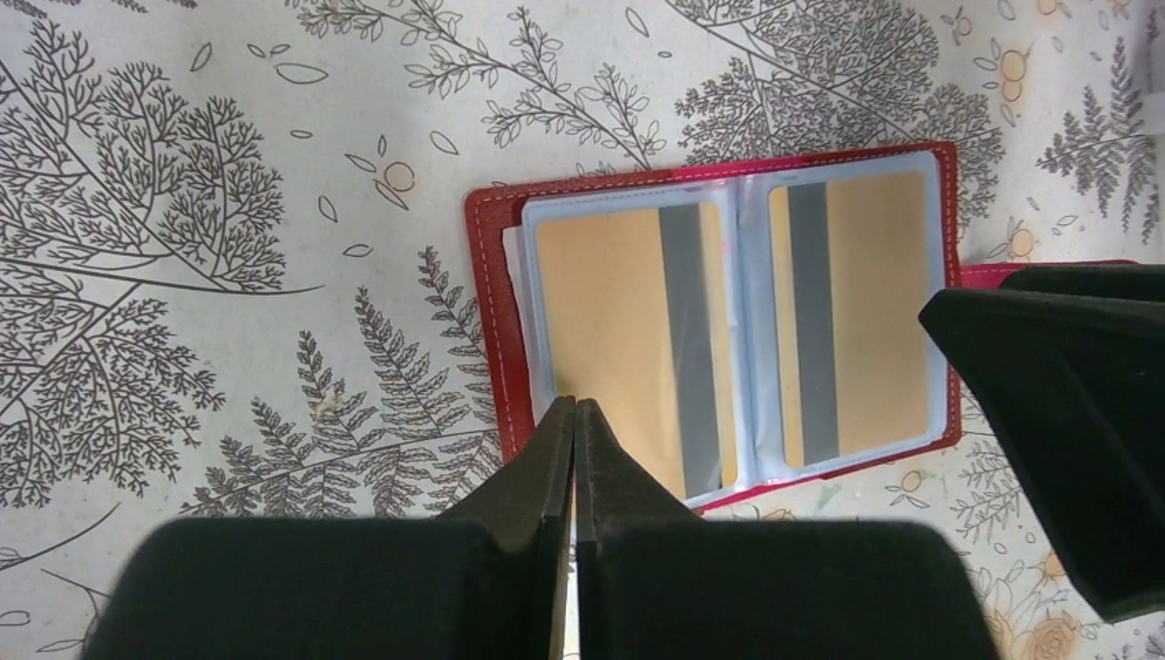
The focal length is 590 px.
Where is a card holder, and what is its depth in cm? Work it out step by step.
Position in the image: (726, 285)
Endpoints: (708, 168), (743, 495)
Size in the image = √((743 − 708)² + (495 − 168)²) = 329 px
Physical size ≈ 9.9 cm
Distance from the camera = focal length × physical size / size in the image = 590 × 9.9 / 329 = 17.8 cm
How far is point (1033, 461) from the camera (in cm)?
13.6
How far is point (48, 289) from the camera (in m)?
0.132
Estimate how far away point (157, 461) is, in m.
0.144
